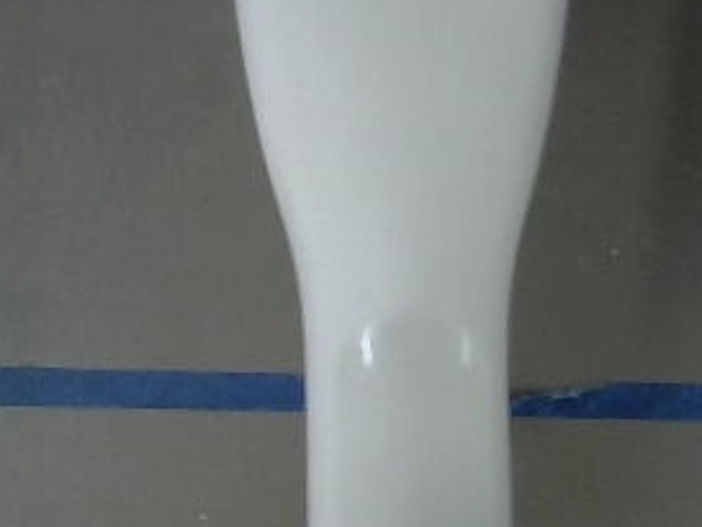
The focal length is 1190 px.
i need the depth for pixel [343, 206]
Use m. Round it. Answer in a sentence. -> Pixel [343, 206] appears at a camera distance of 0.14 m.
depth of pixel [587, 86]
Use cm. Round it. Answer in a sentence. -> Pixel [587, 86] is at a depth of 28 cm.
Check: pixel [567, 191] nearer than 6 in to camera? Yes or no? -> No
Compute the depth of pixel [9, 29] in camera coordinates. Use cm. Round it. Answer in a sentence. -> The z-distance from the camera to pixel [9, 29] is 27 cm.
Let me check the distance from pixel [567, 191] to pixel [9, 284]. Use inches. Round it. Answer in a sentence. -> The Euclidean distance from pixel [567, 191] to pixel [9, 284] measures 5 in.
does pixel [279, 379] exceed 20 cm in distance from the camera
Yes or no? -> Yes
